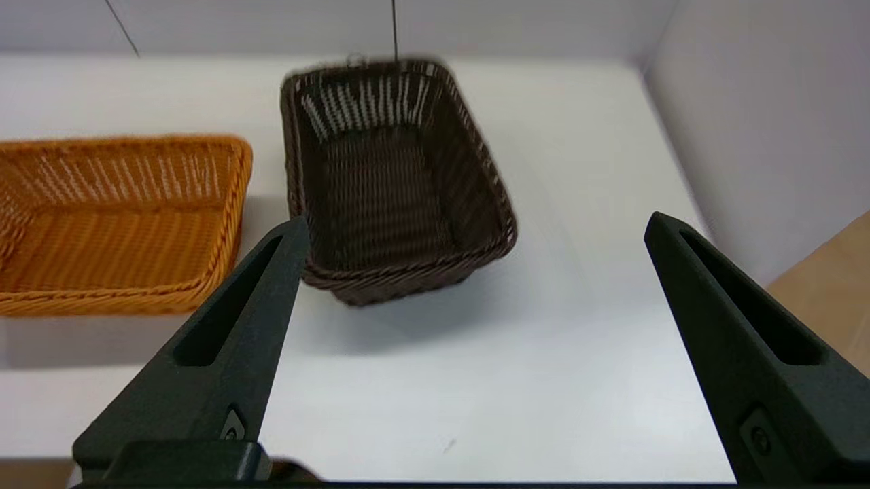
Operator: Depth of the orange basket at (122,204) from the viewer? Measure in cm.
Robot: The orange basket at (122,204) sits 49.6 cm from the camera.
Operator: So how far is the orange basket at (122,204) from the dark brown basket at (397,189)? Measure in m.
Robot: The direct distance between the orange basket at (122,204) and the dark brown basket at (397,189) works out to 0.313 m.
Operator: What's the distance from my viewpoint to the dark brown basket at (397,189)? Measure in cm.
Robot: The camera sees the dark brown basket at (397,189) at a depth of 53.7 cm.
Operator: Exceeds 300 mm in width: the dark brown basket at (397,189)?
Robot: Nope.
